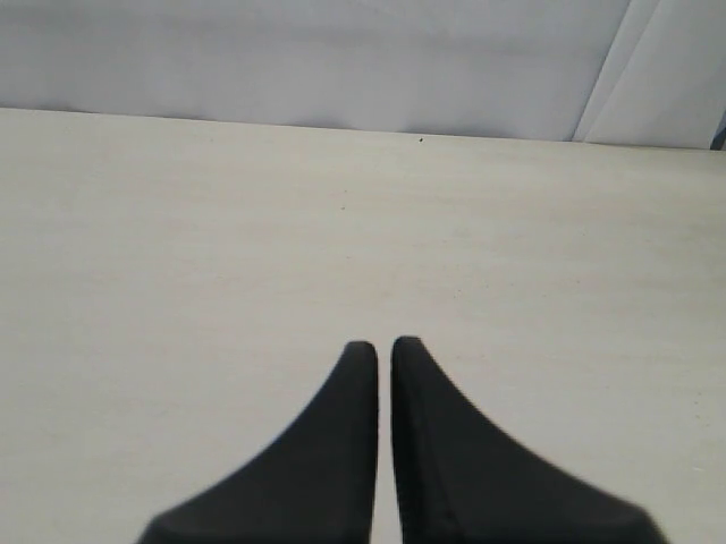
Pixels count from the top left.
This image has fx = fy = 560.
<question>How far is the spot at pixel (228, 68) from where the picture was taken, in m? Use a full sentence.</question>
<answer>The spot at pixel (228, 68) lies at roughly 0.629 meters from the camera.</answer>
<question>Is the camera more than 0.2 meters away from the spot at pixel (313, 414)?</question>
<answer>no</answer>
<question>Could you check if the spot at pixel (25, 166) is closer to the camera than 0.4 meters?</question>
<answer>no</answer>
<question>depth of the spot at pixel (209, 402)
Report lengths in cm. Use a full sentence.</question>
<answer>Seen from the camera, the spot at pixel (209, 402) lies at a depth of 34.1 centimeters.</answer>
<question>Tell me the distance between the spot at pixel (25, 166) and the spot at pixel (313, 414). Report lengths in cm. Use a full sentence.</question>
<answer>distance from the spot at pixel (25, 166) to the spot at pixel (313, 414) is roughly 56.5 centimeters</answer>
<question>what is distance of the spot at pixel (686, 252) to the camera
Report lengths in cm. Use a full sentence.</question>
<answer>In camera coordinates, the spot at pixel (686, 252) has a depth of 53.2 centimeters.</answer>
